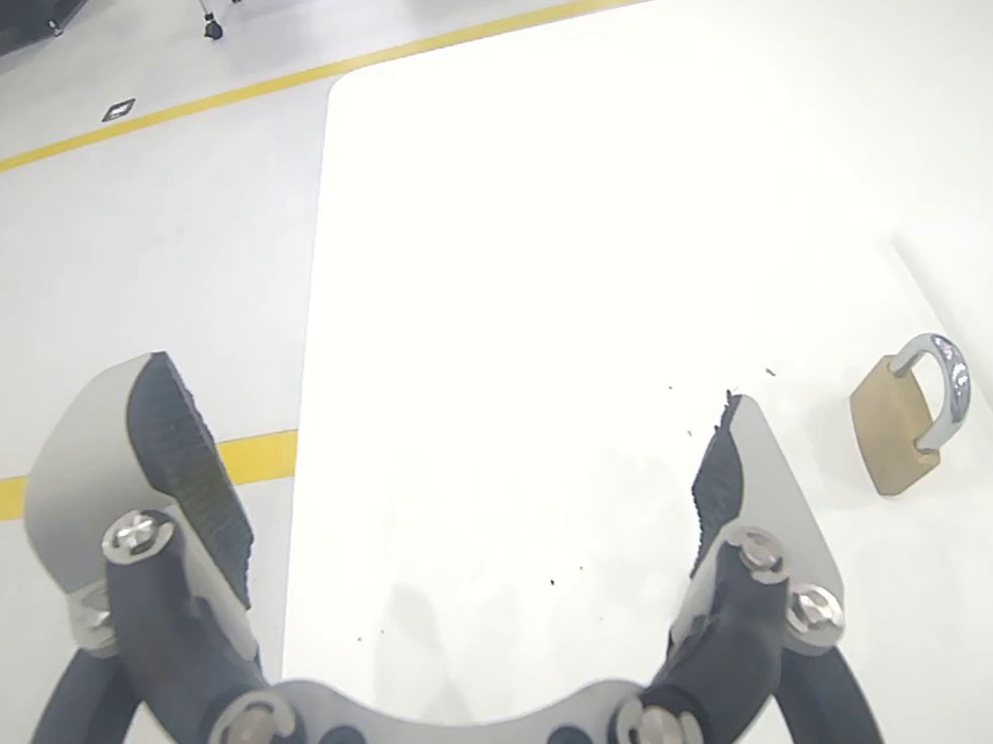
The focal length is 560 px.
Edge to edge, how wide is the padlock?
49 millimeters

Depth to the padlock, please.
206 millimeters

